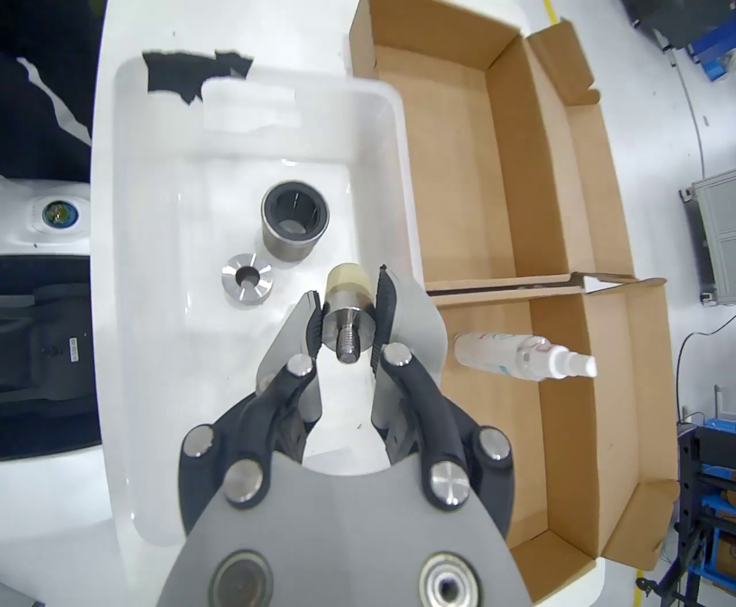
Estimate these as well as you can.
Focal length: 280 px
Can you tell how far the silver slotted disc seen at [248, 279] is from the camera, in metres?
0.220 metres
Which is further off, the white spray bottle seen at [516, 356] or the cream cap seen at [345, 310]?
the white spray bottle
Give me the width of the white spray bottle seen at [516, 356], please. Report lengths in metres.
0.039 metres
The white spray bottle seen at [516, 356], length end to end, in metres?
0.134 metres
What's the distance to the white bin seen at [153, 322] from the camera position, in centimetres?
22.4 centimetres
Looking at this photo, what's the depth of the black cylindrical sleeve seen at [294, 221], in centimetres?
25.4 centimetres
